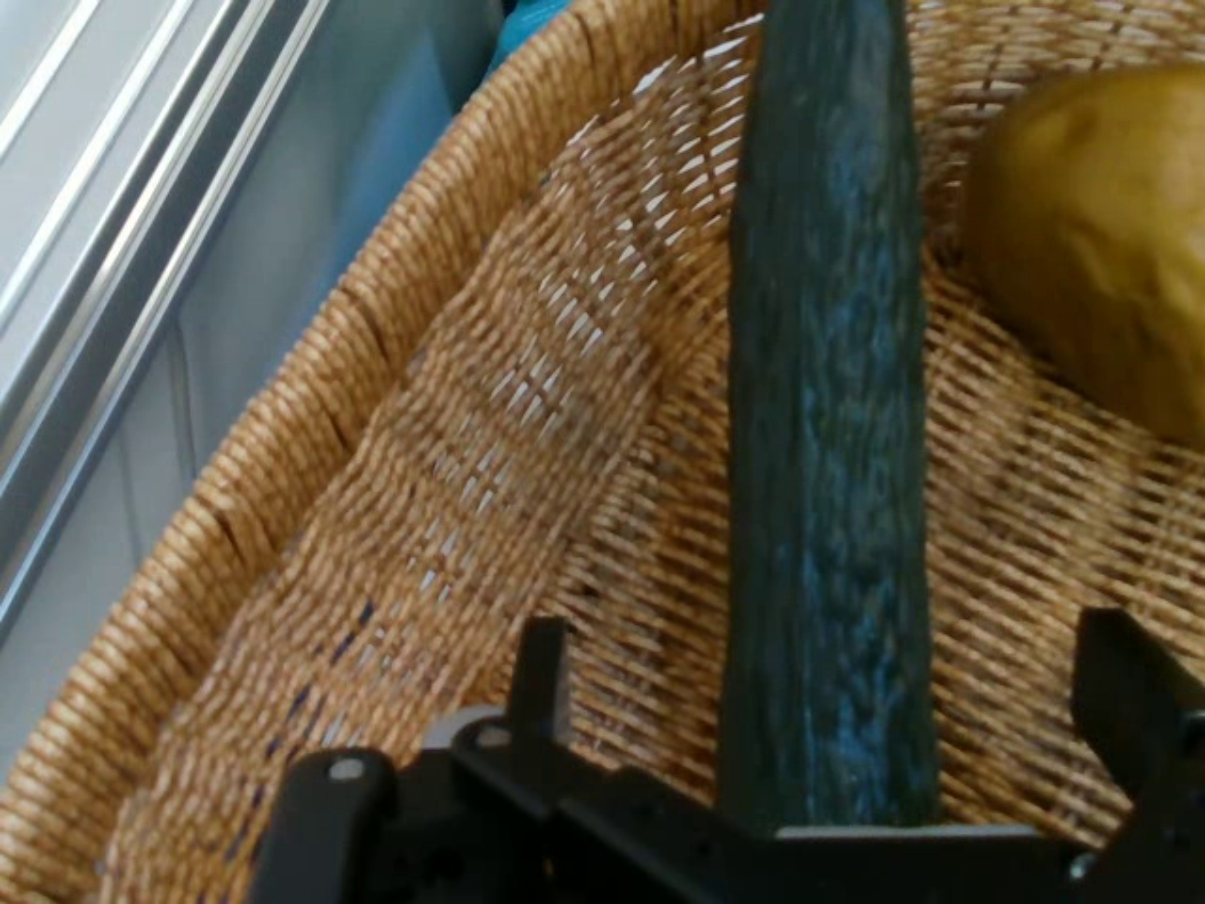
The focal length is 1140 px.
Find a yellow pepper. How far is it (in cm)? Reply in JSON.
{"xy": [1111, 226], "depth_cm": 21.7}
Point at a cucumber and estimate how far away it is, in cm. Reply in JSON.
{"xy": [829, 434], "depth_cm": 19.5}
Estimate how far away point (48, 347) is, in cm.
32.6
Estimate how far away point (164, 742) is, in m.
0.191
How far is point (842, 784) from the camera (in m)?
0.182
